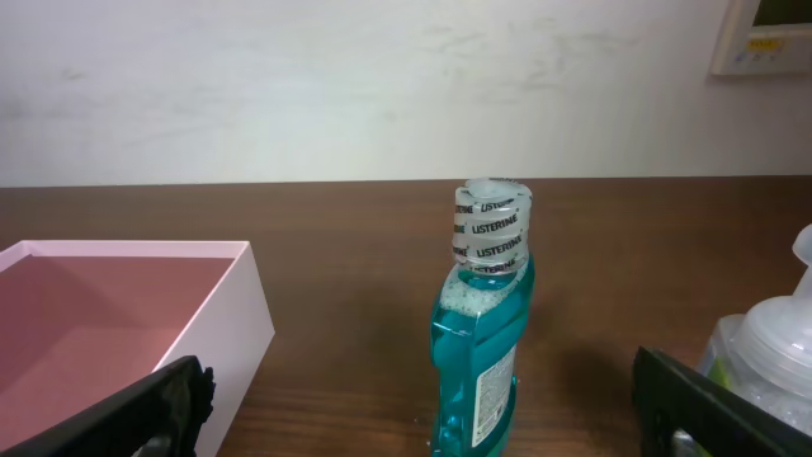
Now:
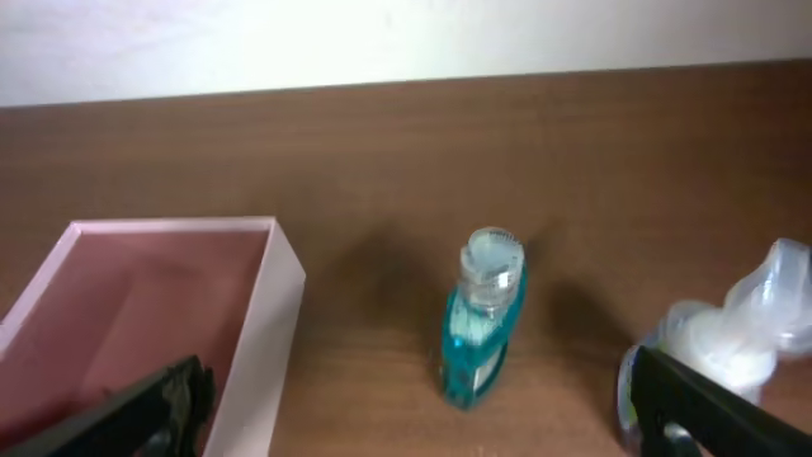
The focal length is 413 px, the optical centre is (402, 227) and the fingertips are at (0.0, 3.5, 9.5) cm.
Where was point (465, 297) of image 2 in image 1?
[459, 261]
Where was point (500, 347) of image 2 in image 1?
[510, 352]
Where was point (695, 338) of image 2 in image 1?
[767, 326]
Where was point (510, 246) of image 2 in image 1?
[514, 188]
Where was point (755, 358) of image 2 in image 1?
out of view
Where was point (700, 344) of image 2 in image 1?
[776, 331]
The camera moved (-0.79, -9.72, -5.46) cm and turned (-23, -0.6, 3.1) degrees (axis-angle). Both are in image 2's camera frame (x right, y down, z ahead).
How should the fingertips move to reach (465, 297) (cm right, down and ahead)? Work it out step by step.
Match in image 1: (459, 261)
Lens distortion: small
With the camera's turn undone = (459, 261) rotated by (23, 0.6, -3.1) degrees = (464, 87)
Parallax in y = 87 − 297 = -210 px
Pixels from centre = 87 − 227 = -140 px
Depth = (focal length × move down − pixels from centre × move ahead) ÷ parallax = (413 × (-9.72) − (-140) × (-5.46)) ÷ (-210) = (-4014.36 − 764.4) ÷ (-210) = -4778.76 ÷ (-210) = 22.8 cm
Right of the camera = (x − centre x) × depth ÷ focal length = (465 − 402) × 22.8 ÷ 413 = 3.5 cm
Down from the camera = (y − centre y) × depth ÷ focal length = (297 − 227) × 22.8 ÷ 413 = 3.9 cm
Offset = (right, down, depth) − fingertips = (3.5, 3.9, 22.8) − (0.0, 3.5, 9.5) = (3.5, 0.4, 13.3) cm
Between the fingers? no
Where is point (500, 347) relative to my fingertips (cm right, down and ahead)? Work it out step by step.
Match in image 1: (510, 352)
Lens distortion: small
With the camera's turn undone = (510, 352) rotated by (23, 0.6, -3.1) degrees = (513, 177)
Parallax in y = 177 − 347 = -170 px
Pixels from centre = 177 − 227 = -50 px
Depth = (focal length × move down − pixels from centre × move ahead) ÷ parallax = (413 × (-9.72) − (-50) × (-5.46)) ÷ (-170) = (-4014.36 − 273) ÷ (-170) = -4287.36 ÷ (-170) = 25.2 cm
Right of the camera = (x − centre x) × depth ÷ focal length = (500 − 402) × 25.2 ÷ 413 = 6.0 cm
Down from the camera = (y − centre y) × depth ÷ focal length = (347 − 227) × 25.2 ÷ 413 = 7.3 cm
Offset = (right, down, depth) − fingertips = (6.0, 7.3, 25.2) − (0.0, 3.5, 9.5) = (6.0, 3.8, 15.7) cm
Between the fingers? no
